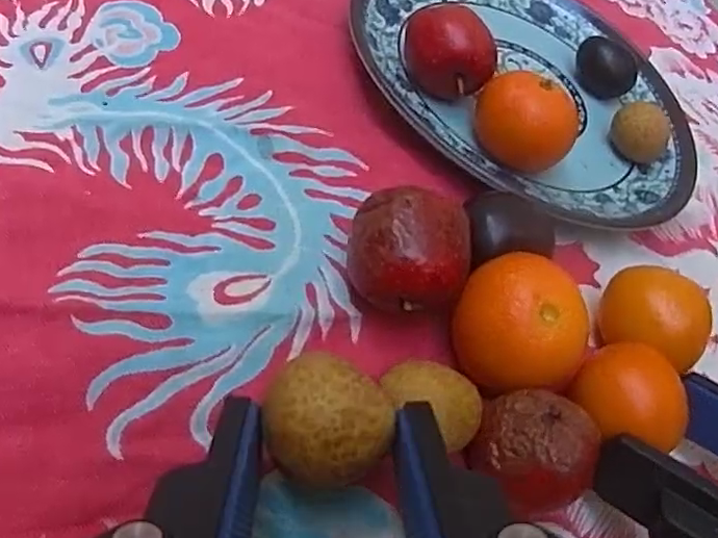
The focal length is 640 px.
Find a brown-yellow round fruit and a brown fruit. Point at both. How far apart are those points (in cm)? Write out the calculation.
Brown-yellow round fruit: pixel (327, 418), depth ≈ 11.0 cm
Brown fruit: pixel (408, 245), depth ≈ 14.5 cm
Difference across the image ≈ 3.6 cm
Depth difference = 14.5 - 11.0 = 3.5 cm
Distance = sqrt(difference across the image^2 + depth difference^2) = sqrt(3.6^2 + 3.5^2) = 5.0 cm
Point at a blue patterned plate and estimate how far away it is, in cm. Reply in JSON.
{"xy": [541, 24], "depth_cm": 26.2}
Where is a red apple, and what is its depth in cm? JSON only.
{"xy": [449, 48], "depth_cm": 19.3}
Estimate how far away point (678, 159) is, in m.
0.221
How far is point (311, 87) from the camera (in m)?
0.204
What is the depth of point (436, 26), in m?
0.194
